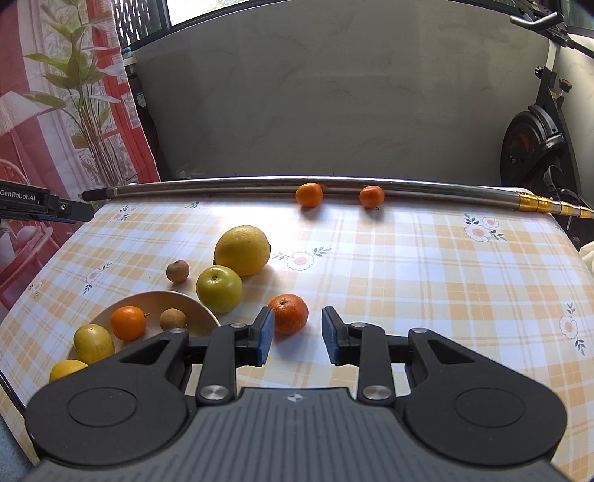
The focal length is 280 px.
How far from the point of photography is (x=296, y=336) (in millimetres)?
238

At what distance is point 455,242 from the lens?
0.29 meters

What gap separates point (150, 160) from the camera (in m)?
0.93

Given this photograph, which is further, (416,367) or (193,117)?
(193,117)

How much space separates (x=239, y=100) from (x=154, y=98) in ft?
1.90

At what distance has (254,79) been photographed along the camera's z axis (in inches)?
46.41

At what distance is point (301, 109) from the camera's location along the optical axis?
4.049 ft

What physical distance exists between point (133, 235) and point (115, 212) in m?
0.14

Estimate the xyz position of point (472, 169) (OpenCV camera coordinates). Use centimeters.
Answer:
(90.3, -39.5, 116.5)

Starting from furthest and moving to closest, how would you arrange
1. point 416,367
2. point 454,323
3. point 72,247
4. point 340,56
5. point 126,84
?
point 340,56 > point 126,84 > point 72,247 > point 454,323 > point 416,367

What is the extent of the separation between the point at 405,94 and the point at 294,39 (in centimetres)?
56.6

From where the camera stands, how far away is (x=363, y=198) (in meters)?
0.36

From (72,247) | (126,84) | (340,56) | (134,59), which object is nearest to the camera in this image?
(72,247)

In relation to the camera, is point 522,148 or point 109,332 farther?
point 522,148

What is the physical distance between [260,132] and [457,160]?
102.5 centimetres

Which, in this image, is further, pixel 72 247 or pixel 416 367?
pixel 72 247

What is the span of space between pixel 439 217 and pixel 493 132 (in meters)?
1.14

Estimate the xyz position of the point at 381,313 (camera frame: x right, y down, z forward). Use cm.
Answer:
(7.9, 6.2, 24.3)

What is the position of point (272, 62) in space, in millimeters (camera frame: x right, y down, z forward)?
(-108, -873, 1104)

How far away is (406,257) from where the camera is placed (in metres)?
0.29

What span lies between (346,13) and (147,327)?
1314 millimetres

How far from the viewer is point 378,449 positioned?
3.9cm

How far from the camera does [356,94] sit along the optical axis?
1.12 metres
